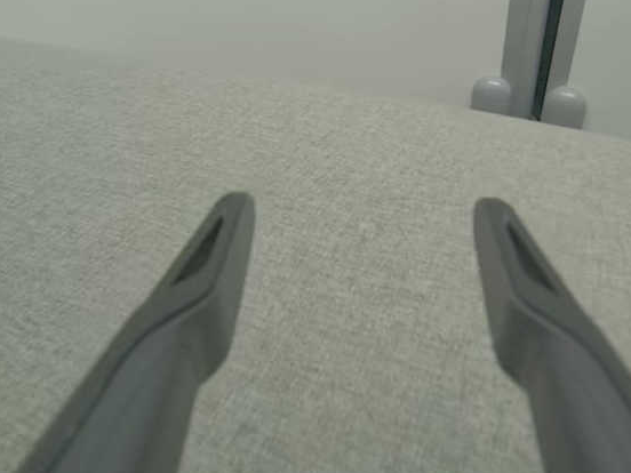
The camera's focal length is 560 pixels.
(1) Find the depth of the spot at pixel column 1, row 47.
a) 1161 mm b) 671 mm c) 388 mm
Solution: c) 388 mm
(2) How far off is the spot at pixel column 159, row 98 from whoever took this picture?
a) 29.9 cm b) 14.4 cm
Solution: a) 29.9 cm
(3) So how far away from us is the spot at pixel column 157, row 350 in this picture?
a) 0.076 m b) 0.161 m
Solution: a) 0.076 m
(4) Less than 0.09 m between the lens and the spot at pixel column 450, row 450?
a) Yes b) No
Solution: b) No
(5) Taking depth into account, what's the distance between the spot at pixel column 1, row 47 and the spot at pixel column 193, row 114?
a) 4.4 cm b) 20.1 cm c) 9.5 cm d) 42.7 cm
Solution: b) 20.1 cm
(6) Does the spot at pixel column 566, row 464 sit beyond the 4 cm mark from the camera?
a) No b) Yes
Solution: b) Yes
